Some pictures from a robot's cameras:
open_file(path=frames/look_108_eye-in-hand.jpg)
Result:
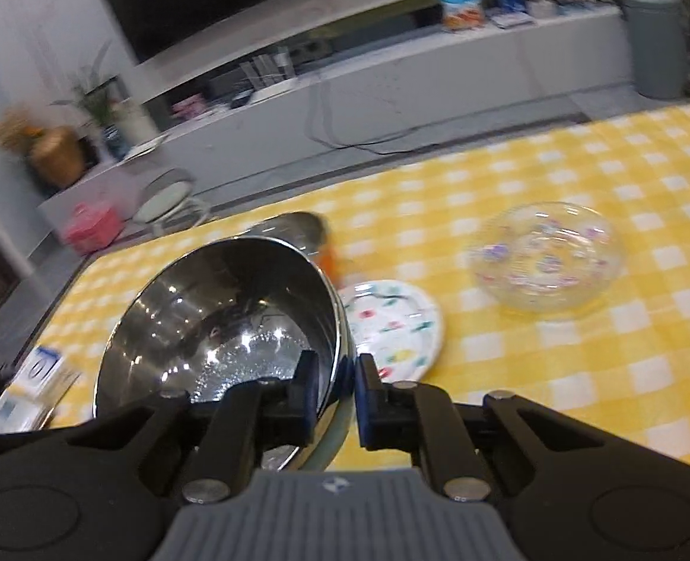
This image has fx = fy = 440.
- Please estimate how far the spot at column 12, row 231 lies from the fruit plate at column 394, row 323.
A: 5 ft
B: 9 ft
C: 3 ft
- B
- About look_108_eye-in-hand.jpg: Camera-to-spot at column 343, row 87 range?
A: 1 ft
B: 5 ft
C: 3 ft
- B
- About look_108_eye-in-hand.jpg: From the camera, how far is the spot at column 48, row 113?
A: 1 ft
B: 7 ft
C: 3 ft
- B
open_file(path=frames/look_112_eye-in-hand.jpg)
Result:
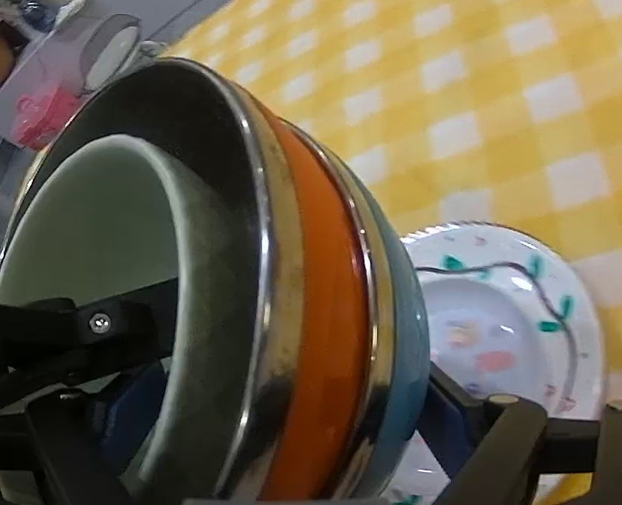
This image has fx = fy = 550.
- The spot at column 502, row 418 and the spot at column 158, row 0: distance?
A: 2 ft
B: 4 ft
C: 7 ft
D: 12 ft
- C
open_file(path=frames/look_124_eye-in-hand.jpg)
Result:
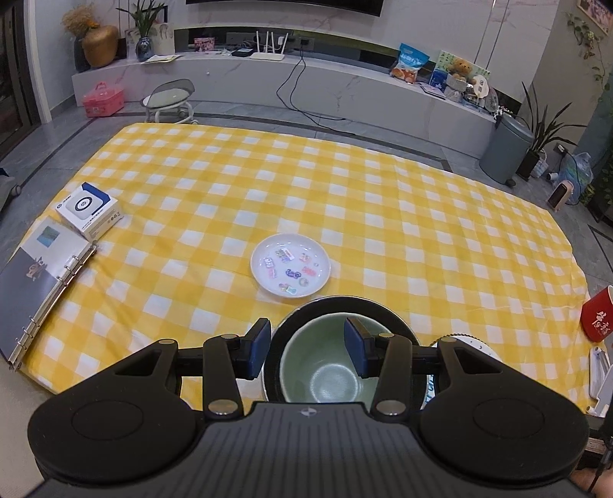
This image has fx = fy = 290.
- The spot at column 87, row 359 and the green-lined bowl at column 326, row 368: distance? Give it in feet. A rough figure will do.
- 1 ft
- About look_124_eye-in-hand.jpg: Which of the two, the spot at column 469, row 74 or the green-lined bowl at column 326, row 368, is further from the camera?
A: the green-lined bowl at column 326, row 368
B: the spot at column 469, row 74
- B
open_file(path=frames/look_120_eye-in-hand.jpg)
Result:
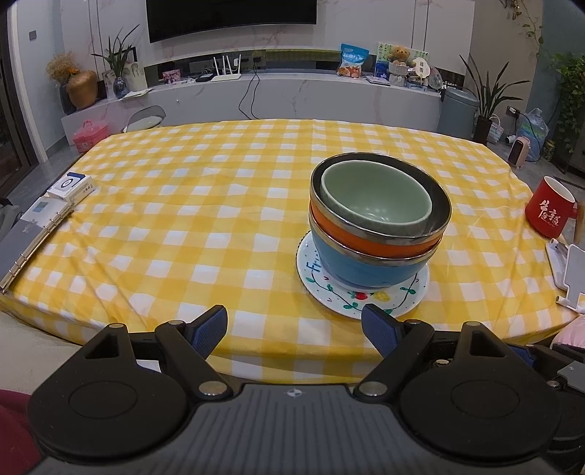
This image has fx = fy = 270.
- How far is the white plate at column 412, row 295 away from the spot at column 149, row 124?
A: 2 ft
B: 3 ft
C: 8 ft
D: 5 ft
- D
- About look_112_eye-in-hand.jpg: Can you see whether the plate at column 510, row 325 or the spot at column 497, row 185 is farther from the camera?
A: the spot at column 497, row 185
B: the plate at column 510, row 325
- A
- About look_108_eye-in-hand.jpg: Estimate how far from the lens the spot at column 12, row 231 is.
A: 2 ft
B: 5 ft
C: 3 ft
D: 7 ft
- D
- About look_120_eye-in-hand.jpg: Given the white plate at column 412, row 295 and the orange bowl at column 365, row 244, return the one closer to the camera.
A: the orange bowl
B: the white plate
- A
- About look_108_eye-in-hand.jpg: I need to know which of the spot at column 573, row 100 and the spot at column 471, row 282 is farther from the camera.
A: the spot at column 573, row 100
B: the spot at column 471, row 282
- A
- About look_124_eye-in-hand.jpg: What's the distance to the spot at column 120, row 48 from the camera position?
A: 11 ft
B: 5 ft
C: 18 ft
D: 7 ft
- B
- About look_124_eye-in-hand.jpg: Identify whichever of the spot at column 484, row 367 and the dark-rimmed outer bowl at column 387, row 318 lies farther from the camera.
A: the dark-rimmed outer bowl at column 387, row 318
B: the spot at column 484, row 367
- A
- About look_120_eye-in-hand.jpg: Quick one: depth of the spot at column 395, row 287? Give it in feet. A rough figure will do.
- 1 ft
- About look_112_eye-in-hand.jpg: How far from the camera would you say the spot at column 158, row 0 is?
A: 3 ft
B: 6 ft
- B
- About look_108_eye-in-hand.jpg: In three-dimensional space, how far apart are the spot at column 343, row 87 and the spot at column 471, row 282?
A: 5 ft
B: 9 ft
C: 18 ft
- A
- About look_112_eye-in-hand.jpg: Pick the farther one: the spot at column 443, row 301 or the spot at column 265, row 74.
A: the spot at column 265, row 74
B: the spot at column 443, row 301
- A
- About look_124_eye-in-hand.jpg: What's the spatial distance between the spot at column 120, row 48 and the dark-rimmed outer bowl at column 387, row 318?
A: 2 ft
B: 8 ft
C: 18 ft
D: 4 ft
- B
